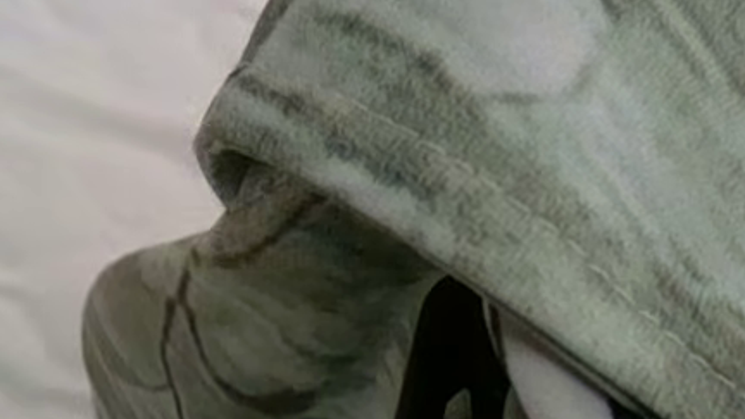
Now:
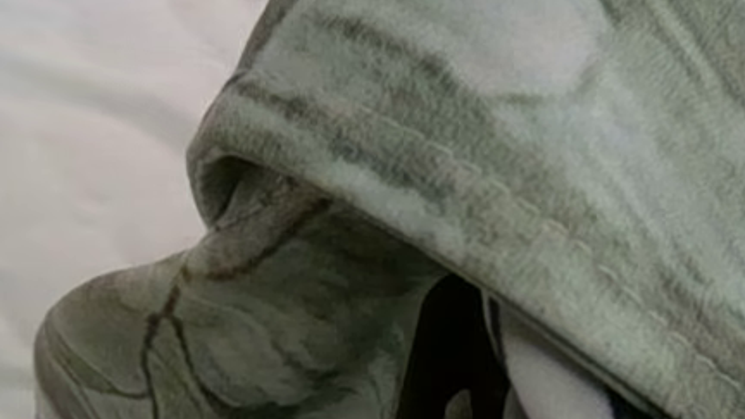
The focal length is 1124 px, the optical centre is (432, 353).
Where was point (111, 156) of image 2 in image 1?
[142, 184]
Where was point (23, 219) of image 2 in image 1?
[58, 245]
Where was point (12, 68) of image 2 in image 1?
[49, 100]
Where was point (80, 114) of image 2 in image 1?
[112, 145]
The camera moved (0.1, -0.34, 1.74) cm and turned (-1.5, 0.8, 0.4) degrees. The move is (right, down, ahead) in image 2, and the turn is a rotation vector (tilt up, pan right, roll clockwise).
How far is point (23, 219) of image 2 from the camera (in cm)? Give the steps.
Match in image 1: (58, 245)
Lens distortion: small
Corrected for the turn = (58, 245) rotated by (1.5, -0.8, -0.4) degrees = (39, 217)
Shift in x = 39 - 23 = 16 px
Pixels from centre = 39 - 432 = -393 px
Depth = (focal length * move right - pixels from centre * move ahead) / shift = (1124 * 0.1 - (-393) * 1.74) / 16 = (112.4 - (-683.82)) / 16 = 796.22 / 16 = 49.8 cm
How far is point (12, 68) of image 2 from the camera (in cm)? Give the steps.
Match in image 1: (49, 100)
Lens distortion: small
Corrected for the turn = (49, 100) rotated by (1.5, -0.8, -0.4) degrees = (27, 70)
Shift in x = 27 - 12 = 15 px
Pixels from centre = 27 - 432 = -405 px
Depth = (focal length * move right - pixels from centre * move ahead) / shift = (1124 * 0.1 - (-405) * 1.74) / 15 = (112.4 - (-704.7)) / 15 = 817.1 / 15 = 54.5 cm
